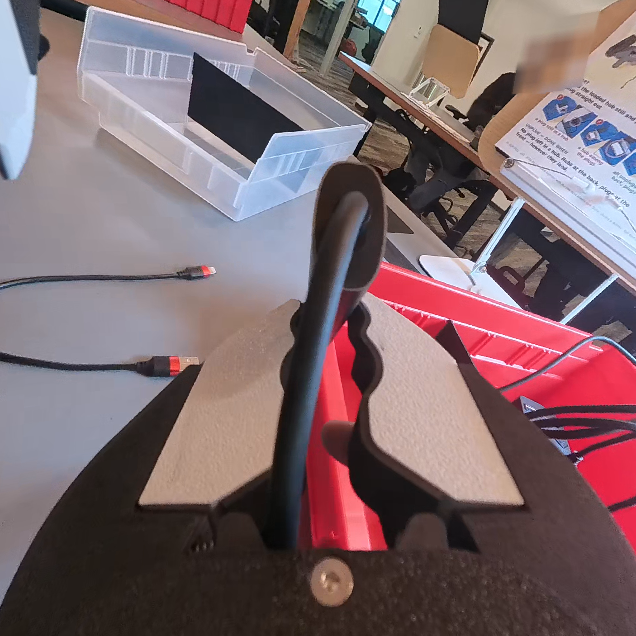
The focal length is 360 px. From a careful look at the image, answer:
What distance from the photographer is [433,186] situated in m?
2.297

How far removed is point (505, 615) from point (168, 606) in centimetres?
4.3

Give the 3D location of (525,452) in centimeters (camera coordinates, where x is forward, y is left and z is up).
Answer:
(7.0, -4.1, -2.7)

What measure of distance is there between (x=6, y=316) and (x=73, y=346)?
3.9cm

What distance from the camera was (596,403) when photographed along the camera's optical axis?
0.325 m

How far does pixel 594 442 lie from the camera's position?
321mm

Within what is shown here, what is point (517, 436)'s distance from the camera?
0.239 feet

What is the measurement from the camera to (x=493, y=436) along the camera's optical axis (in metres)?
0.073

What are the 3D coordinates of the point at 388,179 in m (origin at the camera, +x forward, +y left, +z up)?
(2.254, -0.444, 0.855)

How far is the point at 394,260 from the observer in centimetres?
49.3

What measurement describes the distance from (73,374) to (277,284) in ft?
0.595

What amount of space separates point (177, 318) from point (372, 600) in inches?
9.86

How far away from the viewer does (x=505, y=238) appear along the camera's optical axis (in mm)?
1920

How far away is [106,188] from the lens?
34.0cm

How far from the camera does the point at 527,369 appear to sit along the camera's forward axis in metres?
0.329

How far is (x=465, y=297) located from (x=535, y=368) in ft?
0.446

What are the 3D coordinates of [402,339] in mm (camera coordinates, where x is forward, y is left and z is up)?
(103, -25, -6)
